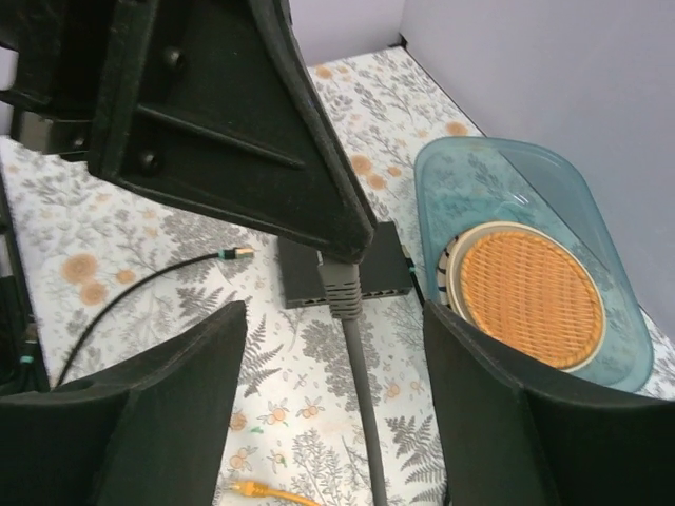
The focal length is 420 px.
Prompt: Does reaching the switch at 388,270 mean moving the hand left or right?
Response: right

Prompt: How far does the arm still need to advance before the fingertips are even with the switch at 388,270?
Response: 24.3 centimetres

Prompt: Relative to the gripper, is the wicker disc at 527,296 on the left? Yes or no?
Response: no

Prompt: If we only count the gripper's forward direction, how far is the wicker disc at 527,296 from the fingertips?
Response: 20.9 centimetres

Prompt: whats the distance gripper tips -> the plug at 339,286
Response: 0.9 centimetres

